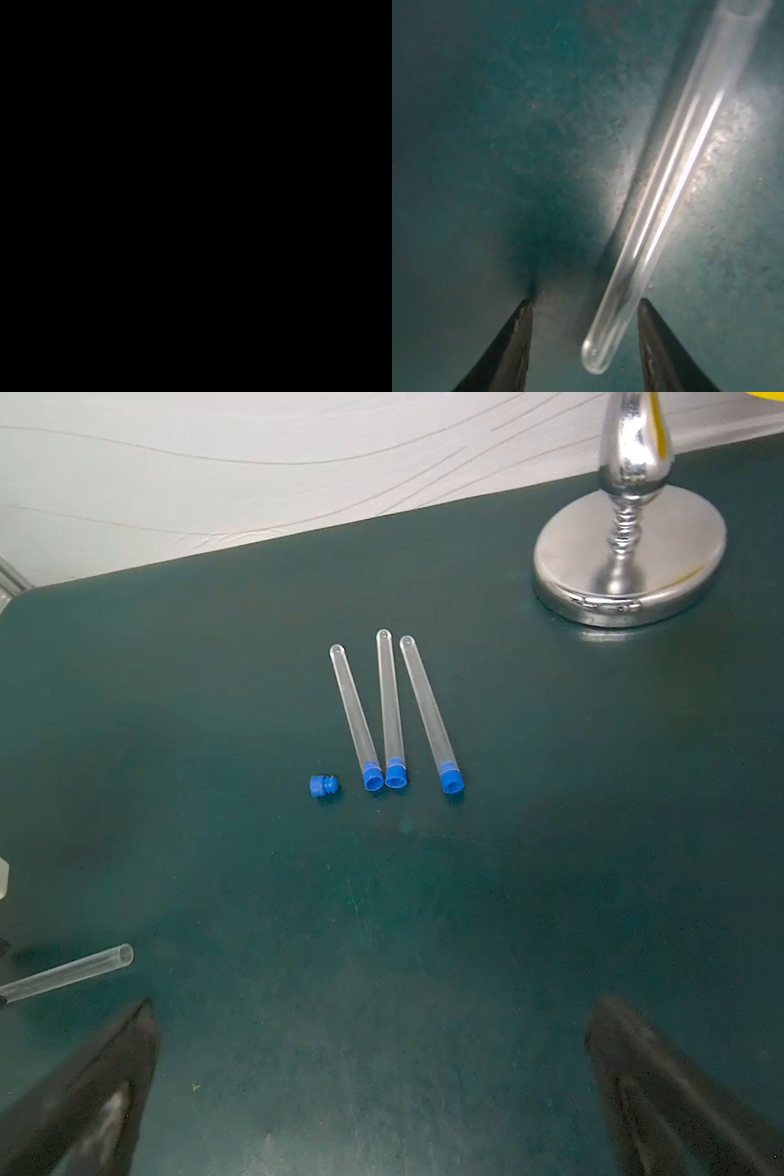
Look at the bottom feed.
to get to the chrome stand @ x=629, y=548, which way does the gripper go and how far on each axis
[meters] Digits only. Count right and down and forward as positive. [0.209, -0.082, 0.340]
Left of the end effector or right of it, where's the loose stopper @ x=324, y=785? left
